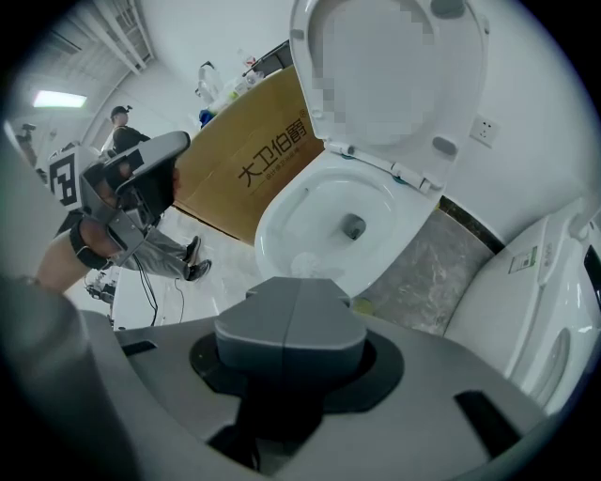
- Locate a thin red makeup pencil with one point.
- There isn't a thin red makeup pencil in this view.
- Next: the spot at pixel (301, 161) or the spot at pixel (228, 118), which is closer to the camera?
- The spot at pixel (228, 118) is closer to the camera.
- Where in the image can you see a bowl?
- (273, 221)
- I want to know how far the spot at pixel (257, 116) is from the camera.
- It's roughly 0.378 m from the lens.
